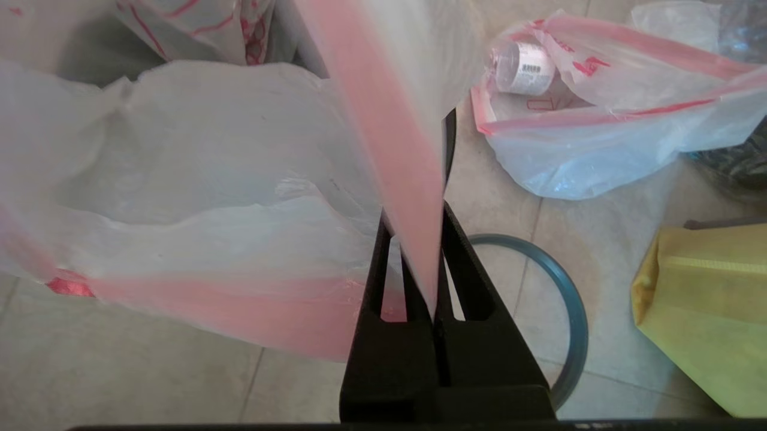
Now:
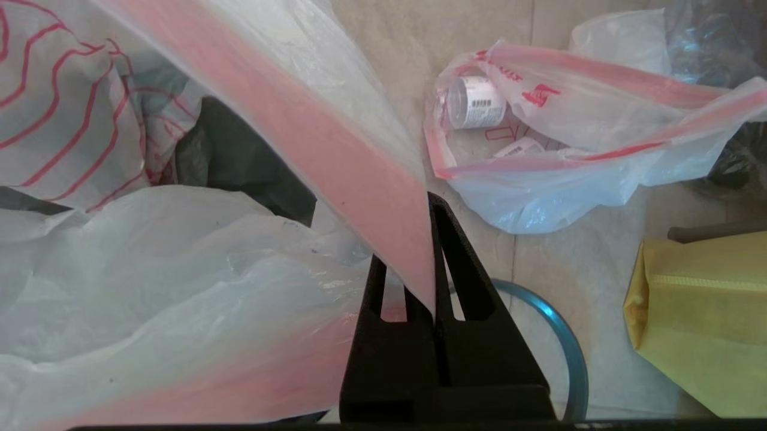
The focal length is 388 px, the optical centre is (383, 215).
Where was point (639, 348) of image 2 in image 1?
[640, 324]
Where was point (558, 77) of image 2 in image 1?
[610, 50]
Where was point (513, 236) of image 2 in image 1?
[539, 200]
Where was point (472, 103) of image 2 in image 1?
[523, 67]
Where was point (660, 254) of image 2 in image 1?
[675, 238]
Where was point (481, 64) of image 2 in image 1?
[536, 33]
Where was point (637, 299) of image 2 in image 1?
[646, 280]
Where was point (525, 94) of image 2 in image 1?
[575, 64]
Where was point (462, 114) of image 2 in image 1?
[510, 77]
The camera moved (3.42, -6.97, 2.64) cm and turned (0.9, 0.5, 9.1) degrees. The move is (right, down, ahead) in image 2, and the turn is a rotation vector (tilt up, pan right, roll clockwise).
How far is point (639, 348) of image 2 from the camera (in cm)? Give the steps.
Same point in image 1: (640, 324)
Lens distortion: small
Without the rotation = (640, 324) rotated by (-0.9, -0.5, -9.1) degrees = (651, 288)
Parallax in y = 288 - 348 = -60 px
Pixels from centre = 288 - 215 = 73 px
Depth = (focal length * move down - pixels from centre * move ahead) / parallax = (388 * (-6.97) - 73 * 2.64) / (-60) = (-2704.36 - 192.72) / (-60) = -2897.08 / (-60) = 48.3 cm
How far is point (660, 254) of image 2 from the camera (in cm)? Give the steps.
Same point in image 1: (675, 238)
Lens distortion: small
Without the rotation = (675, 238) rotated by (-0.9, -0.5, -9.1) degrees = (670, 198)
Parallax in y = 198 - 254 = -56 px
Pixels from centre = 198 - 215 = -17 px
Depth = (focal length * move down - pixels from centre * move ahead) / parallax = (388 * (-6.97) - (-17) * 2.64) / (-56) = (-2704.36 - (-44.88)) / (-56) = -2659.48 / (-56) = 47.5 cm
